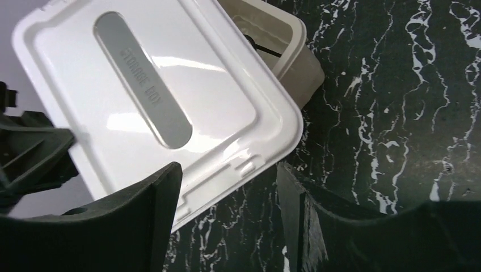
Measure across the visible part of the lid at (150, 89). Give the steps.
True size ≈ 19.5 cm
Edge pixels: (77, 139), (237, 30)
Size in pixels = √((237 − 77)² + (139 − 30)²) = 194 px
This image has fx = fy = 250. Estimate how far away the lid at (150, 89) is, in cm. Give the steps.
Depth = focal length × true size ÷ size in pixels = 250 × 19.5 ÷ 194 = 25.1 cm
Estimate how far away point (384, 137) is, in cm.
34.1
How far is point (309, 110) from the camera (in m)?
0.421
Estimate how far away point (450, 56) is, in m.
0.307
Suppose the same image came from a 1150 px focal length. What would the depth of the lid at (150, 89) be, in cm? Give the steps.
Depth = focal length × true size ÷ size in pixels = 1150 × 19.5 ÷ 194 = 115.6 cm
